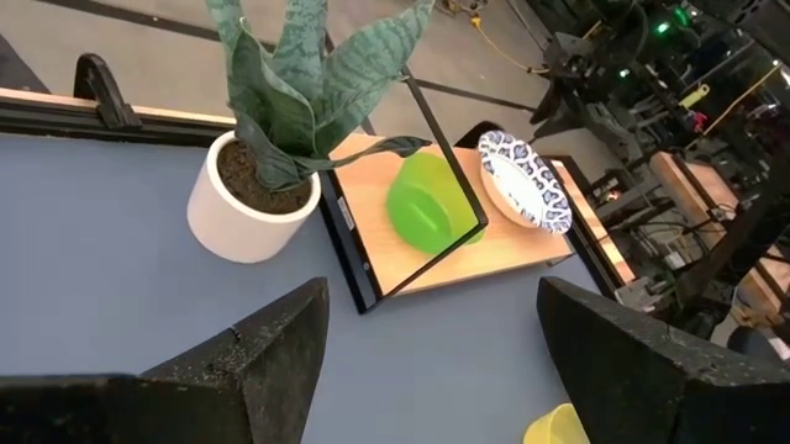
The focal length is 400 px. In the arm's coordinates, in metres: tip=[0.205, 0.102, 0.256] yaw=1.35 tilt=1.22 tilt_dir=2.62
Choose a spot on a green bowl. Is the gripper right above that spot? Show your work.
Green bowl: pixel (425, 202)
Spot straight below the gripper: below the image
Offset right in the image ≈ 0.121 m
Offset up in the image ≈ 0.228 m
Image right, in the arm's axes = (cos(yaw), sin(yaw)) = (cos(1.35), sin(1.35)) = (0.219, 0.976)
Image up, in the arm's axes = (-sin(yaw), cos(yaw)) = (-0.976, 0.219)
Move = offset right · image right + offset up · image up = 0.121 · (0.219, 0.976) + 0.228 · (-0.976, 0.219) = (-0.196, 0.168) m
Goal = tip + move = (0.205, 0.102) + (-0.196, 0.168) = (0.009, 0.270) m
Length of the move = √((-0.196)² + 0.168²) = 0.258 m
Lined up (within 0.02 m)? 0.258 ≥ 0.02, so no
